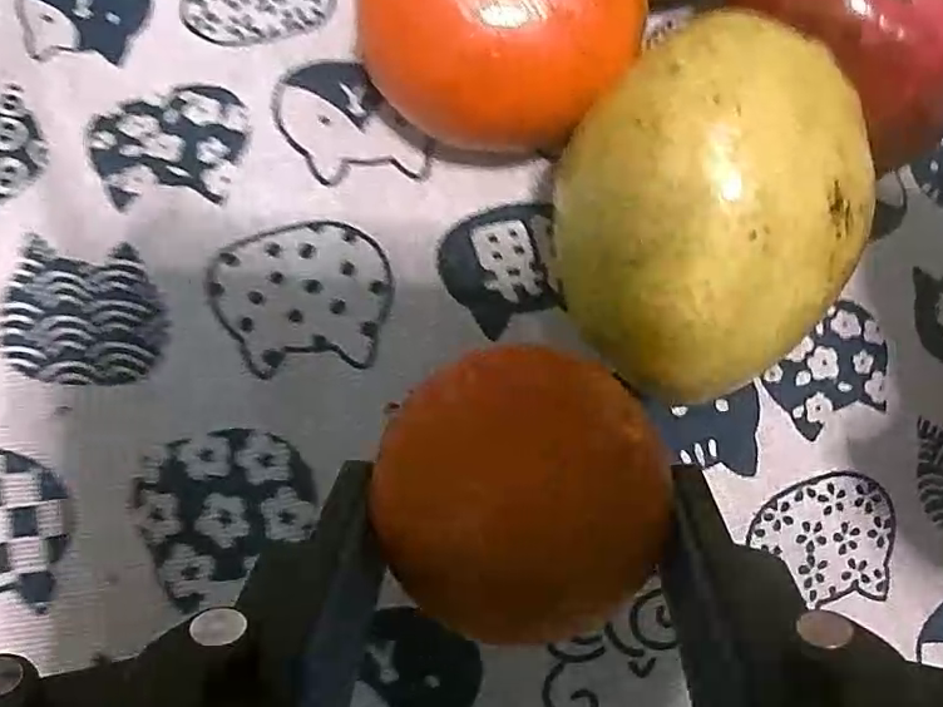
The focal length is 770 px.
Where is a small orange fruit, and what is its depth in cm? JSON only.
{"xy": [523, 492], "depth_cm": 9.3}
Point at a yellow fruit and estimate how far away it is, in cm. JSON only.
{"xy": [719, 187], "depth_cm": 12.6}
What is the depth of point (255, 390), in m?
0.155
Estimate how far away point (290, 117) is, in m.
0.179
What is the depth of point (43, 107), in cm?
15.9
